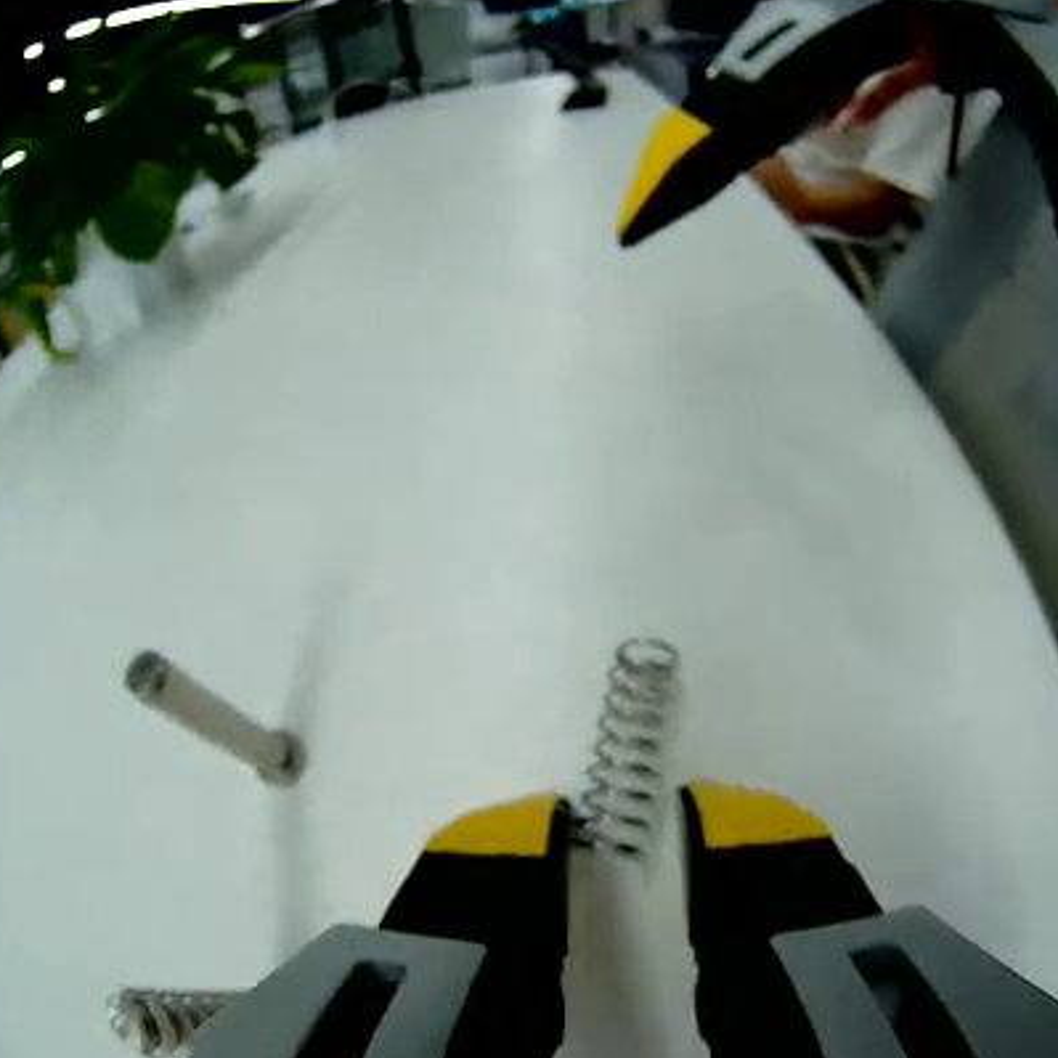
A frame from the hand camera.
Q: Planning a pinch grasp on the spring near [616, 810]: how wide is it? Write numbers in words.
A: Fifteen millimetres
